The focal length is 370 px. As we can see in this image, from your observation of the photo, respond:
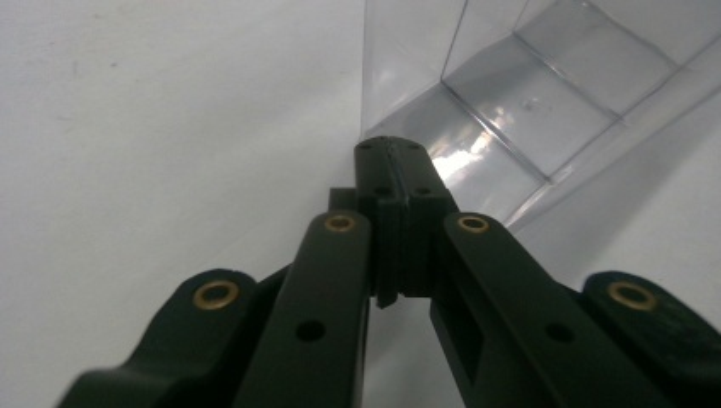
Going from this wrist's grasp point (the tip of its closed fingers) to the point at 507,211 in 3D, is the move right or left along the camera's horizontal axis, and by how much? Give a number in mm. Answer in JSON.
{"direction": "right", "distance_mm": 45}

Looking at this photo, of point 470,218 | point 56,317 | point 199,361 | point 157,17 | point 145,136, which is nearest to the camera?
point 199,361

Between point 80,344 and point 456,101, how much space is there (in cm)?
14.3

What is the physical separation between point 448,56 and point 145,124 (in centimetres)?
11.8

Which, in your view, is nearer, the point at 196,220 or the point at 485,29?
the point at 196,220

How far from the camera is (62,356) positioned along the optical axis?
10.2 cm

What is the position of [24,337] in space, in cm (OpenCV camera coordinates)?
(-9.5, 3.8, 10.3)

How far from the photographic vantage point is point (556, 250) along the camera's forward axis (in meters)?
0.119

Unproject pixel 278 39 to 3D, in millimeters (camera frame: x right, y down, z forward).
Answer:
(-33, -66, 148)

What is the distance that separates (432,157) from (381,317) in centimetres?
5.5

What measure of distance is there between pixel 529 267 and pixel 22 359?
0.132 m

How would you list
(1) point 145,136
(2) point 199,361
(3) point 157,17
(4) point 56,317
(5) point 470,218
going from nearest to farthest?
1. (2) point 199,361
2. (5) point 470,218
3. (4) point 56,317
4. (1) point 145,136
5. (3) point 157,17

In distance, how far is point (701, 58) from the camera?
0.153m

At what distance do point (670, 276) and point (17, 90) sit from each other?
0.235 m

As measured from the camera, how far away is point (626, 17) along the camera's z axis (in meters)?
0.159

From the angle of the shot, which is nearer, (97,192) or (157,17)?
(97,192)

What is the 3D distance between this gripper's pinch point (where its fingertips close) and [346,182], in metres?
0.019

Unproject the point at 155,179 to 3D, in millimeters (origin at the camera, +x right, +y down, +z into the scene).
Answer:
(-69, -8, 124)

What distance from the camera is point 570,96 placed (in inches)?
5.65

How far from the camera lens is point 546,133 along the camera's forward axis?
0.136m

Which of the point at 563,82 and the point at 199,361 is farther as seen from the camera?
the point at 563,82

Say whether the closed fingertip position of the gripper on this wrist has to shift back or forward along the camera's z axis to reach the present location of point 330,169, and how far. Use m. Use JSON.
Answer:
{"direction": "forward", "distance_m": 0.019}

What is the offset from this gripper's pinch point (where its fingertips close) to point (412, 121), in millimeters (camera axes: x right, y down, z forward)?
(14, -25, 25)

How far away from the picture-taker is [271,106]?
13.6 centimetres

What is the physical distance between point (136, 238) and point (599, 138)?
164 millimetres

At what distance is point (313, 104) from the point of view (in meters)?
0.137

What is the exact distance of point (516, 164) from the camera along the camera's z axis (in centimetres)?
13.1
